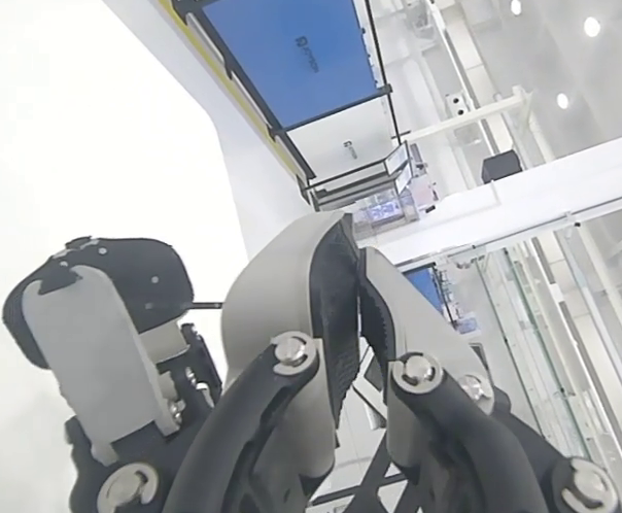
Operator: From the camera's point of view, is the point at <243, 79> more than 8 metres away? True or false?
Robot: false
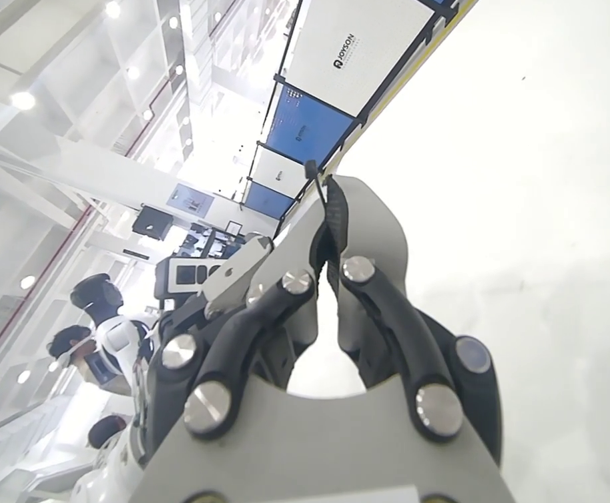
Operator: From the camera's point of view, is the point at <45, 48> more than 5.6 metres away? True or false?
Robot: false
